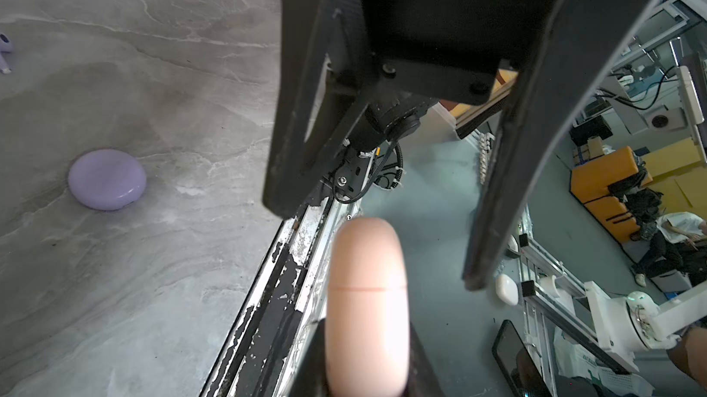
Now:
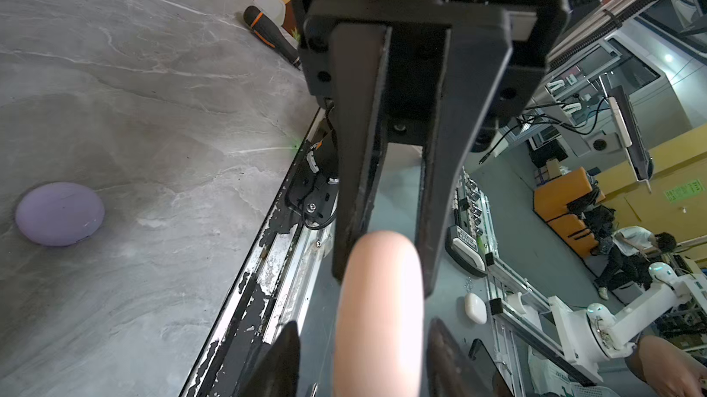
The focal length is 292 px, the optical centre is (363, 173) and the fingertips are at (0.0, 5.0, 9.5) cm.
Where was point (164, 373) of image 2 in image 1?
[205, 333]
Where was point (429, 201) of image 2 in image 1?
[505, 174]
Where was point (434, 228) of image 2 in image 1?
[506, 208]
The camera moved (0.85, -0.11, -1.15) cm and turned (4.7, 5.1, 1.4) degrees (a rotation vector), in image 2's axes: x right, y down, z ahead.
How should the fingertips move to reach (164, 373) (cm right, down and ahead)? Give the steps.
Same point in image 1: (205, 333)
Lens distortion: small
With the camera's turn undone = (205, 333) rotated by (-4.7, -5.1, -1.4) degrees = (165, 381)
Shift in y = 381 − 373 = 8 px, too small to triangulate
Depth by eye ≈ 24.1 cm
Right of the camera ≈ -16.4 cm
Down from the camera ≈ 15.5 cm
From the fingertips = (right, down, depth) − fingertips = (-16.4, 15.5, 24.1) − (0.0, 5.0, 9.5) = (-16.4, 10.5, 14.6) cm
Between the fingers? no
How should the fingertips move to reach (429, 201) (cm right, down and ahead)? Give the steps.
Same point in image 1: (505, 174)
Lens distortion: small
With the camera's turn undone = (505, 174) rotated by (-4.7, -5.1, -1.4) degrees = (475, 194)
Shift in x = 475 − 429 = 46 px
Pixels from centre = 475 − 363 = 112 px
Depth = (focal length × move right − pixels from centre × move ahead) ÷ shift = (292 × 0.85 − 112 × (-1.15)) ÷ 46 = (248.2 − (-128.8)) ÷ 46 = 377 ÷ 46 = 8.2 cm
Right of the camera = (x − centre x) × depth ÷ focal length = (429 − 363) × 8.2 ÷ 292 = 1.9 cm
Down from the camera = (y − centre y) × depth ÷ focal length = (201 − 173) × 8.2 ÷ 292 = 0.8 cm
From the fingertips = (right, down, depth) − fingertips = (1.9, 0.8, 8.2) − (0.0, 5.0, 9.5) = (1.9, -4.2, -1.3) cm
Between the fingers? no
